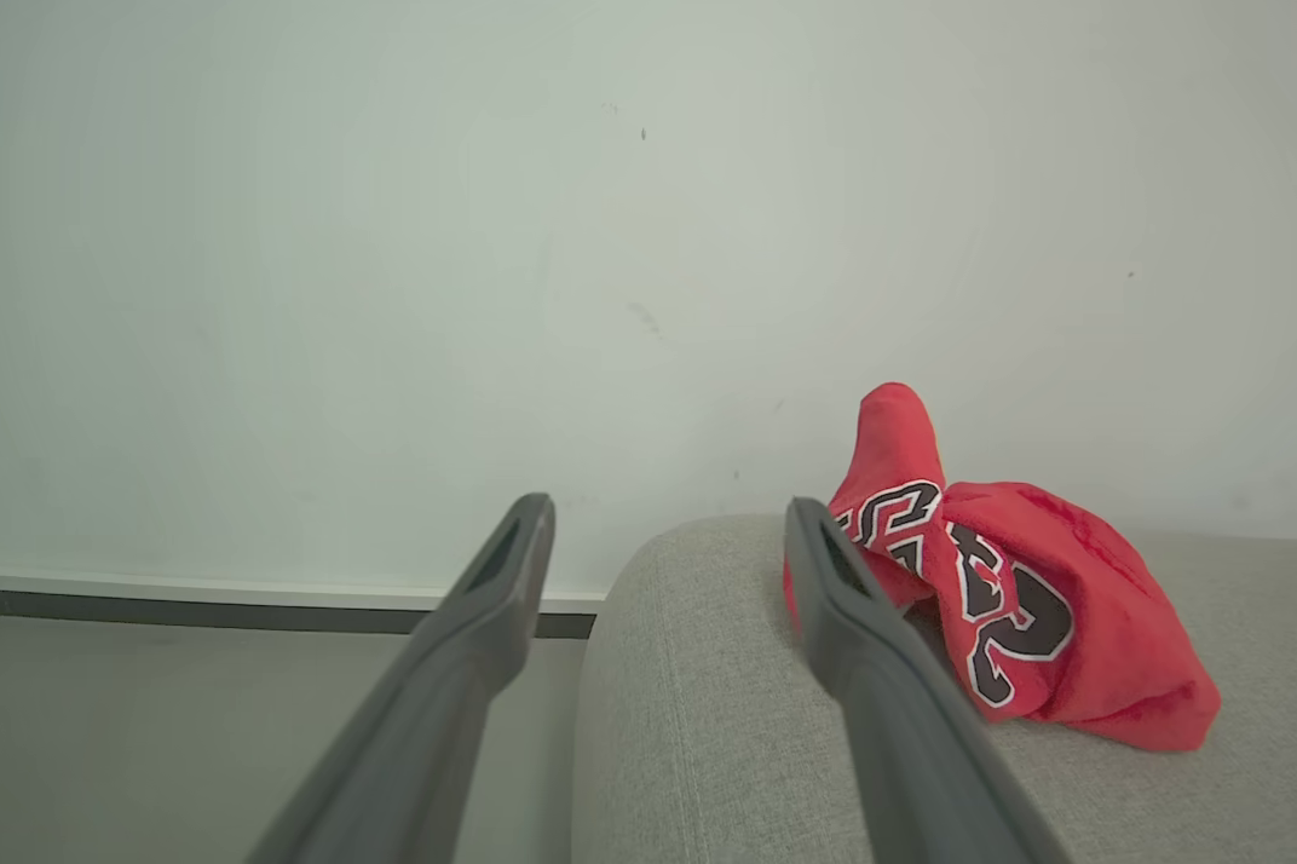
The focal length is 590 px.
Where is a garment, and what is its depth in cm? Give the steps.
Position in the image: (1062, 632)
Endpoints: (869, 395), (1153, 749)
Size in pixels = √((1153 − 869)² + (749 − 395)²) = 454 px
Physical size ≈ 20.9 cm
Depth = focal length × physical size / size in pixels = 590 × 20.9 / 454 = 27.2 cm
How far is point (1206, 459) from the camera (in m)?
0.761
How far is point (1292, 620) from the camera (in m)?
0.359
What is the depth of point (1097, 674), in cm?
24.6
